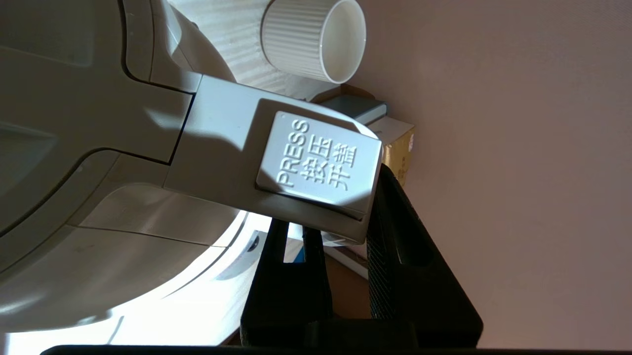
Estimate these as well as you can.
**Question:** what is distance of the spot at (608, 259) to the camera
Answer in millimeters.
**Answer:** 461 millimeters.

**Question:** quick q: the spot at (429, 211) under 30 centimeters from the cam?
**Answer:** Nope.

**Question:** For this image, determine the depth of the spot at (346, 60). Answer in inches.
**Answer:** 16.0 inches.

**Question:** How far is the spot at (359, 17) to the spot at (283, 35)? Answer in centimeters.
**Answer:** 9.4 centimeters.

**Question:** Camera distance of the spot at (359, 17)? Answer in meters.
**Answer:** 0.377 meters.

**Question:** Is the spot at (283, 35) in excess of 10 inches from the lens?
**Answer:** Yep.

